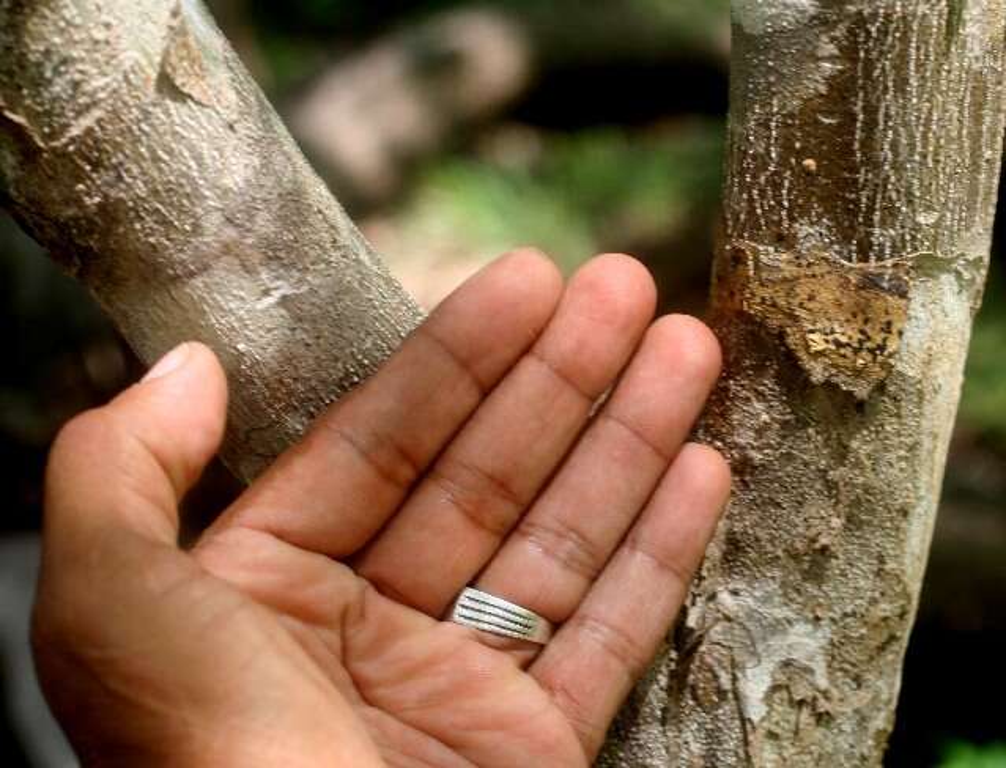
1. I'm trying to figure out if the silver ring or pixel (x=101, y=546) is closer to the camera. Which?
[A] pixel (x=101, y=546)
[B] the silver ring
A
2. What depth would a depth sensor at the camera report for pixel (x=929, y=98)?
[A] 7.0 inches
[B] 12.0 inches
B
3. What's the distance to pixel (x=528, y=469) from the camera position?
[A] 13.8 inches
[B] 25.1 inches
A
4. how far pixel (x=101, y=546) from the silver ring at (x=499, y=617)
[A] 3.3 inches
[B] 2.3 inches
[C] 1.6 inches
A
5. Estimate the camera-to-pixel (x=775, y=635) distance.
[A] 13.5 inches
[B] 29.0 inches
A
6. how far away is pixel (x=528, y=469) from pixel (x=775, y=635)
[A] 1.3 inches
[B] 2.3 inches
B
